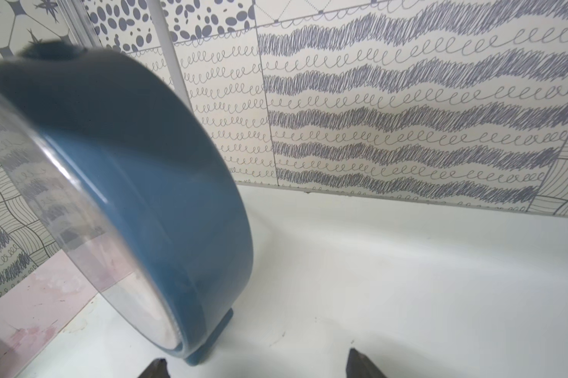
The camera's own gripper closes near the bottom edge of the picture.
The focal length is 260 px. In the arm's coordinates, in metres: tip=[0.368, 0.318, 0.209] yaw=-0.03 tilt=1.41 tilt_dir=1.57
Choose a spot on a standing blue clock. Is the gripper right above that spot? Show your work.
Standing blue clock: at (131, 189)
Going straight down, the gripper lands: below the image
Gap right in the image ≈ -0.021 m
Gap up in the image ≈ 0.012 m
Image right, in the arm's axes = (cos(yaw), sin(yaw)) = (cos(-0.03), sin(-0.03)) = (1.000, -0.030)
Image up, in the arm's axes = (-sin(yaw), cos(yaw)) = (0.030, 1.000)
Move = gap right × image right + gap up × image up = -0.021 × (1.000, -0.030) + 0.012 × (0.030, 1.000) = (-0.021, 0.013) m
Target = tip + move = (0.368, 0.318) + (-0.021, 0.013) = (0.347, 0.331) m
Distance to move = √((-0.021)² + 0.013²) = 0.025 m
Lined up (within 0.02 m)? 0.025 ≥ 0.02, so no
